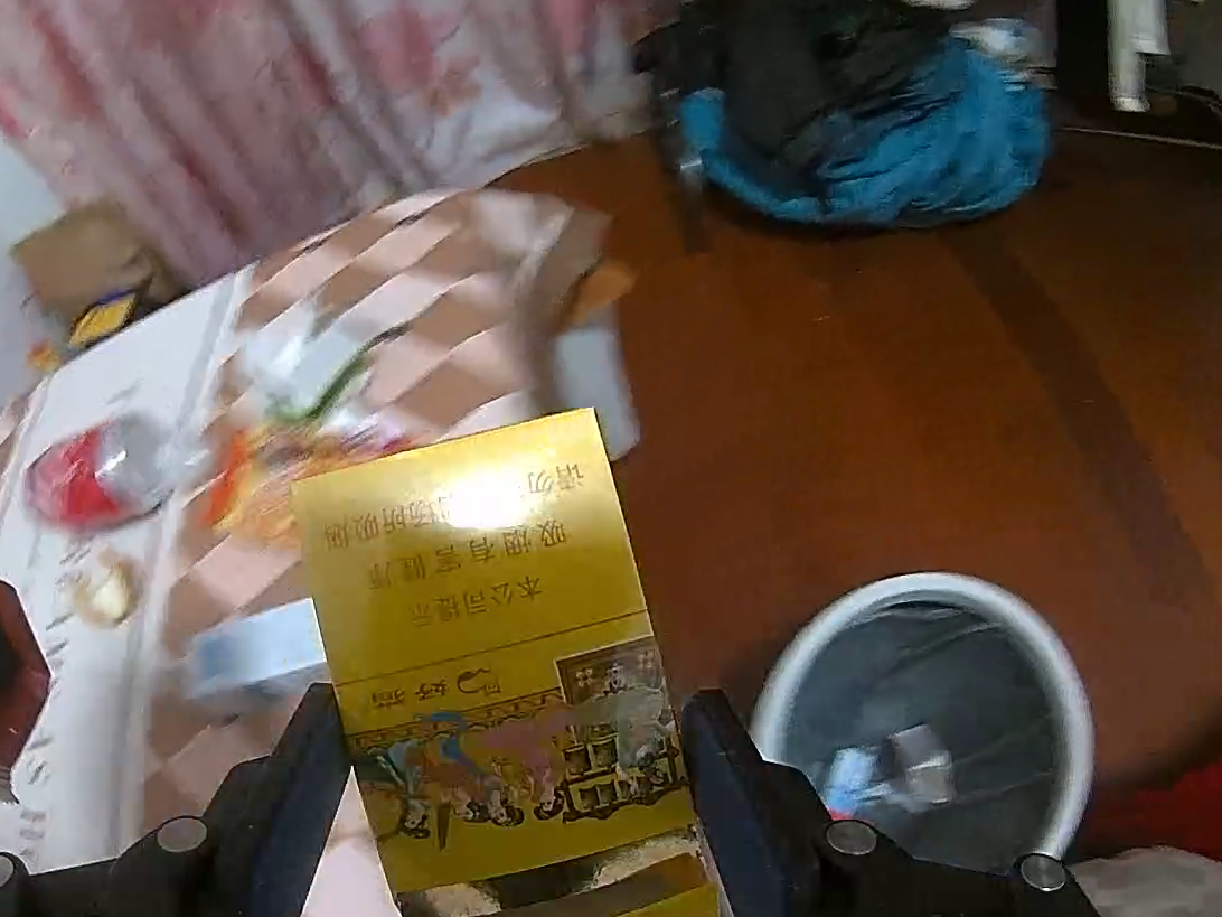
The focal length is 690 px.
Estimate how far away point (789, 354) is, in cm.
84.0
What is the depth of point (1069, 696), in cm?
35.1
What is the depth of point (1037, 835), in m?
0.339
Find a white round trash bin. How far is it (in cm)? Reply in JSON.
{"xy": [933, 710], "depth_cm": 52.0}
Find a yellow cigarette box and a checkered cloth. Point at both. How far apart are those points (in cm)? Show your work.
Yellow cigarette box: pixel (473, 578), depth: about 11.1 cm
Checkered cloth: pixel (479, 275), depth: about 43.3 cm
Gap across the image: about 17.2 cm
Depth gap = 43.3 - 11.1 = 32.2 cm
Total distance = sqrt(gap across the image^2 + depth gap^2) = sqrt(17.2^2 + 32.2^2) = 36.5 cm
